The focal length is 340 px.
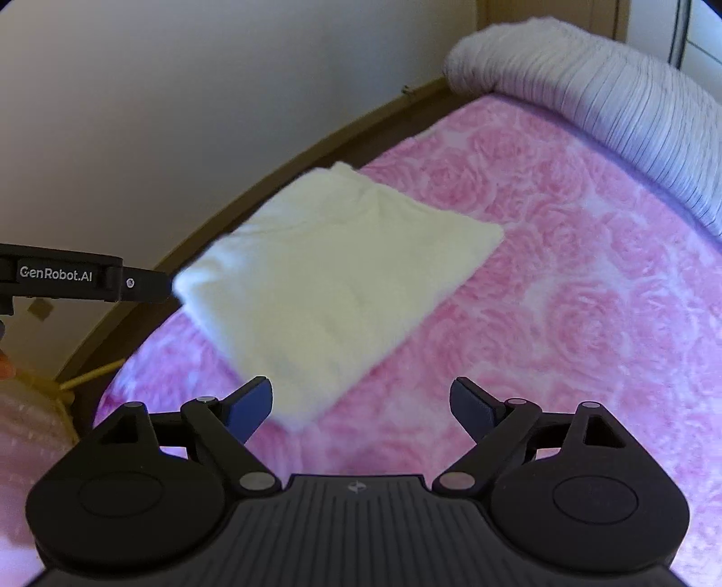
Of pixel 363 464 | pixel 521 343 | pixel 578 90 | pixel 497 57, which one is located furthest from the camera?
pixel 497 57

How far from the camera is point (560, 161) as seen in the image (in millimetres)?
465

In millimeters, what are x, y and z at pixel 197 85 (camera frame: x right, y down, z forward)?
(-531, -724, 835)

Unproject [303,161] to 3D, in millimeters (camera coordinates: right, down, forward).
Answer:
(-245, -623, 1348)

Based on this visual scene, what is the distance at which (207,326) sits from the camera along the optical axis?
319mm

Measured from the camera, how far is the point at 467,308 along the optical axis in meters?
0.366

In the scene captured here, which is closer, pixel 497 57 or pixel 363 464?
pixel 363 464

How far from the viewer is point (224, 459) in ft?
0.208

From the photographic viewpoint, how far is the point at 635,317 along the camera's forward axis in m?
0.332

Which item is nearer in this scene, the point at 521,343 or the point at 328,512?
the point at 328,512

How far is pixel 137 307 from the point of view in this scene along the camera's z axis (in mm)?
1142

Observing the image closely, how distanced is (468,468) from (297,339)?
0.254 m

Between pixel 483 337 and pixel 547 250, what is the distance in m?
0.164

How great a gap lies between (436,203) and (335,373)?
10.75 inches

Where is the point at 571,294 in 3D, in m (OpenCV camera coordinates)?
(0.262, -0.015, 0.361)

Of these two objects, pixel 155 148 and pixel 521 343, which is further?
pixel 155 148

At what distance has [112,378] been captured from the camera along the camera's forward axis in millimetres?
986

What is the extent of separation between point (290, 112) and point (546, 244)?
114.7 cm

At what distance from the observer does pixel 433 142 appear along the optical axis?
513mm

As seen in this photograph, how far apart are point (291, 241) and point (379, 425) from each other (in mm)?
208

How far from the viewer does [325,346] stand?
0.305 meters

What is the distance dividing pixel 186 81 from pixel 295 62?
16.76 inches

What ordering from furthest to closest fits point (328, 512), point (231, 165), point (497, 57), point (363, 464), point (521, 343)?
point (231, 165) → point (497, 57) → point (521, 343) → point (363, 464) → point (328, 512)
